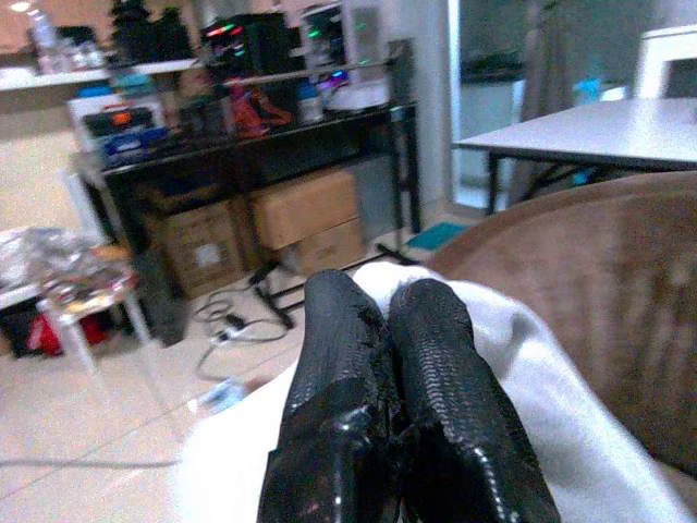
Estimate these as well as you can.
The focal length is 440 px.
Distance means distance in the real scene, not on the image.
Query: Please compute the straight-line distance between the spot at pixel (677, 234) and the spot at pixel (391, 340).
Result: Close to 63.3 centimeters.
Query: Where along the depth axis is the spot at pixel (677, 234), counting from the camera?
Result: Looks like 55.4 centimeters.
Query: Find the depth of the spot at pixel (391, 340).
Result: That's 7.4 centimeters.
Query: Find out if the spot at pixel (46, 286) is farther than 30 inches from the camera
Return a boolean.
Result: true
